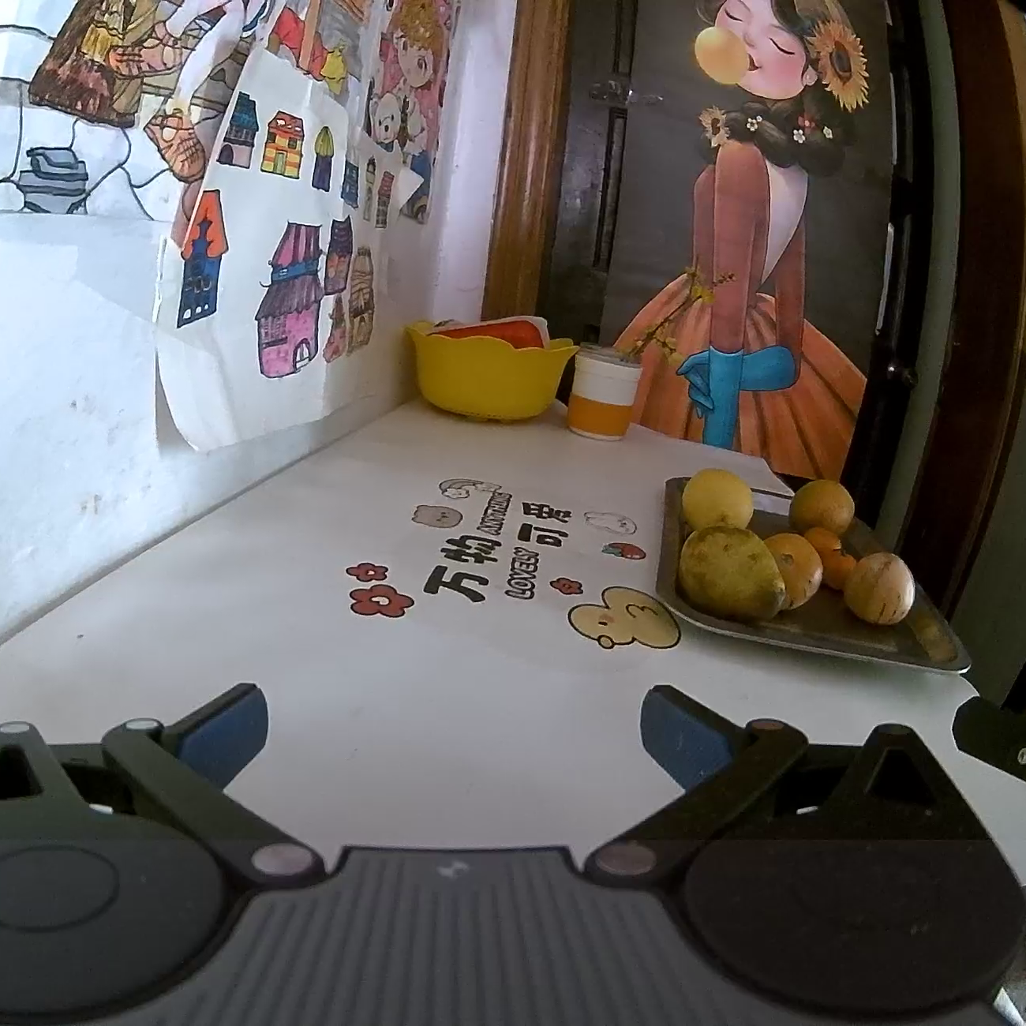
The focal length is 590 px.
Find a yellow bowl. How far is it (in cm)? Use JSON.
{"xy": [486, 379], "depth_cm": 62.6}
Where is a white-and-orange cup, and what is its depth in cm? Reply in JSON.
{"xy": [604, 386], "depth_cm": 65.2}
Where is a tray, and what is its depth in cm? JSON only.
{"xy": [933, 646], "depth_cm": 26.6}
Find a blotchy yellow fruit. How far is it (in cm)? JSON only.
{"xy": [718, 496], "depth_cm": 39.7}
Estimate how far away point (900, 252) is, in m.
0.84
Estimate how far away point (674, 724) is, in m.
0.12
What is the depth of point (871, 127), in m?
0.74
